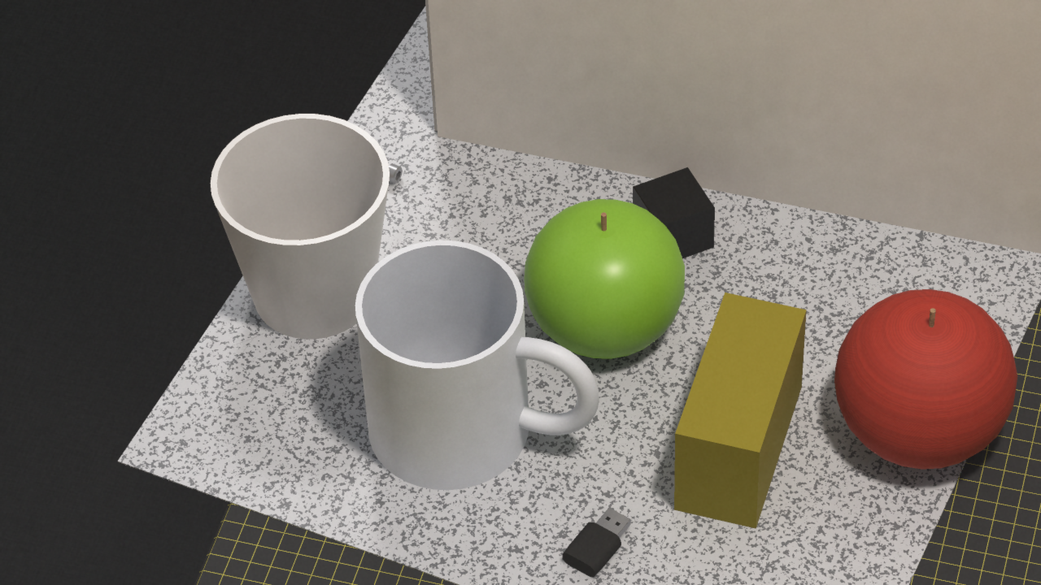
Question: please estimate depth for the plug at pixel [596, 543]
Give it in feet. A rough figure will do. Format: JSON
Answer: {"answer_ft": 5}

Question: How far is the mug at pixel [460, 399] from where the picture was taken in feet? A rough figure will do. Format: JSON
Answer: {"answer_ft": 5}

Question: Please verify whether the lens is less than 3 feet from the cup at pixel [300, 201]. Format: JSON
Answer: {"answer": false}

Question: Taking 10 feet as the threshold, is the block at pixel [739, 410] beyond it from the camera? Format: JSON
Answer: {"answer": false}

Question: Is the point at [736, 456] set back farther from the camera than the point at [3, 21]? Format: JSON
Answer: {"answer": false}

